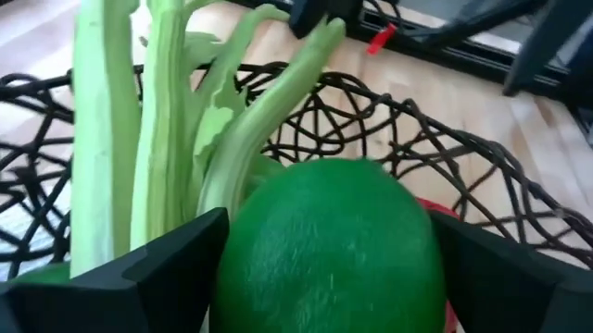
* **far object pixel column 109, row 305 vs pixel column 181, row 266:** Pixel column 181, row 266.
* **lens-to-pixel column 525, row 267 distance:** 6.5 cm.
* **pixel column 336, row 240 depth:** 7.7 cm.
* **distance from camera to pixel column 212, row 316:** 8.2 cm.
